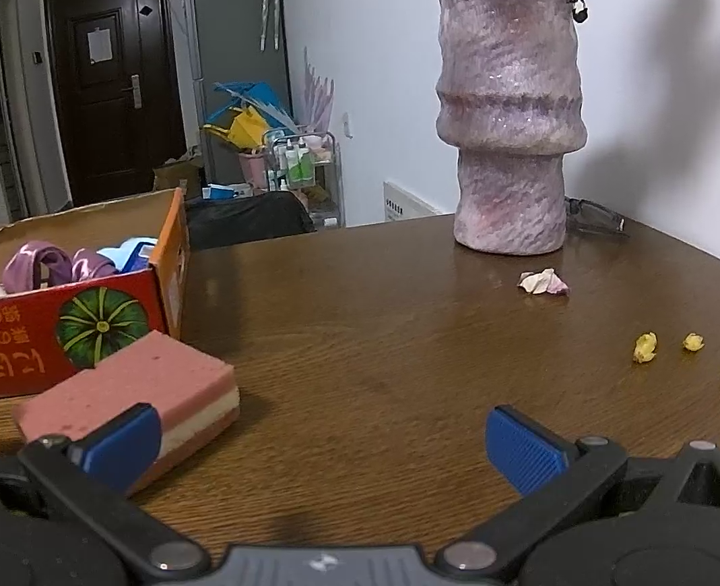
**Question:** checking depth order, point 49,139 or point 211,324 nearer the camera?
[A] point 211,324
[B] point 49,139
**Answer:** A

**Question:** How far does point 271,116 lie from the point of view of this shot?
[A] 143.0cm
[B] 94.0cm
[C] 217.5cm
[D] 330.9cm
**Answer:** C

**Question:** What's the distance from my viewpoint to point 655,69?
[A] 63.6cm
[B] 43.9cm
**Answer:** B

